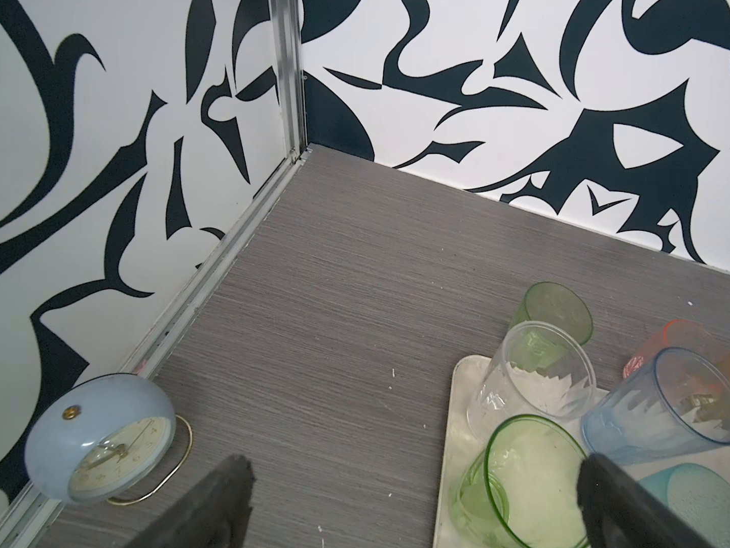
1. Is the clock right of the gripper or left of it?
Left
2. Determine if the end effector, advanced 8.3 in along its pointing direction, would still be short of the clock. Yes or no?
No
